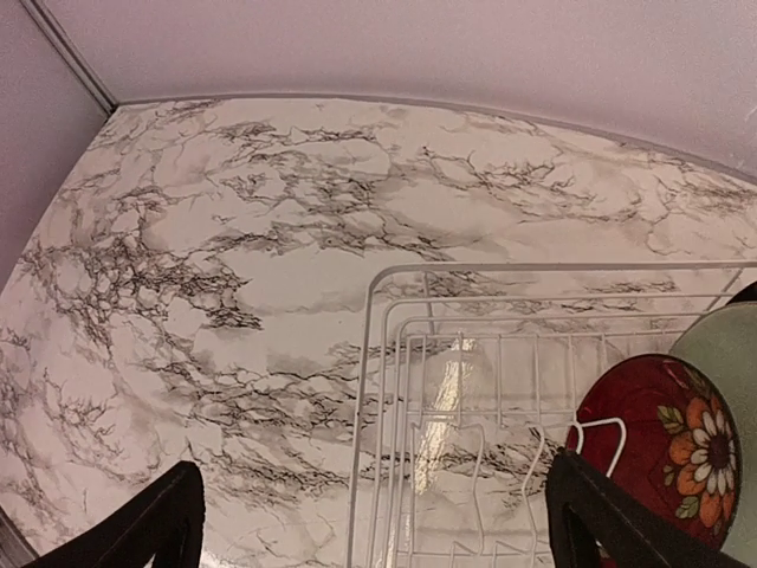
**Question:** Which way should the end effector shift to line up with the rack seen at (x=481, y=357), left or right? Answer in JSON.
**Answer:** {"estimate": "right"}

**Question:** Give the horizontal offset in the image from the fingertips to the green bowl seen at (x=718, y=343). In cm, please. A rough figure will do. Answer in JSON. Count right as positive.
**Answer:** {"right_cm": 22}

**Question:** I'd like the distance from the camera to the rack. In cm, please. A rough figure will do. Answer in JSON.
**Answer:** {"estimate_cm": 33}

